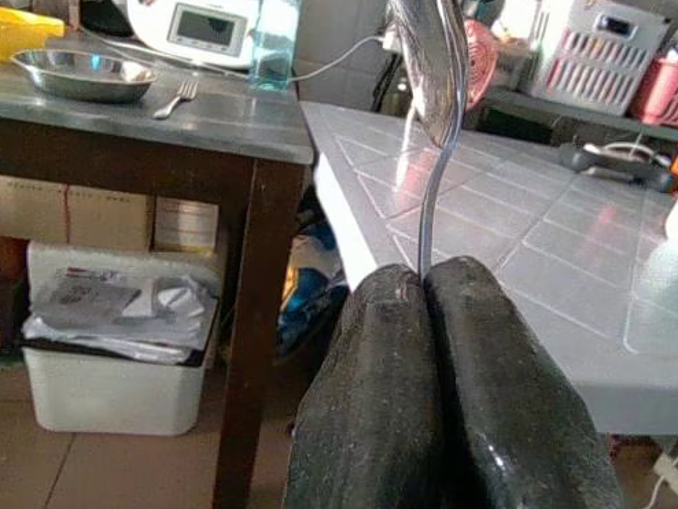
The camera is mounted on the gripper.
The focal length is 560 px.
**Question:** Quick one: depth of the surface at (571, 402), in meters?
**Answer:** 0.06 meters

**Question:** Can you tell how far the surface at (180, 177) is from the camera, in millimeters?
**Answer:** 703 millimeters

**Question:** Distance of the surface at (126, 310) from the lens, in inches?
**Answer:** 42 inches

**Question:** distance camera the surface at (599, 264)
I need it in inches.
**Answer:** 21 inches

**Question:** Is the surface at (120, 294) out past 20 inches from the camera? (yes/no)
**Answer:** Yes

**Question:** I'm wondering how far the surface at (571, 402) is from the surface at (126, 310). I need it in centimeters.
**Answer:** 110 centimeters

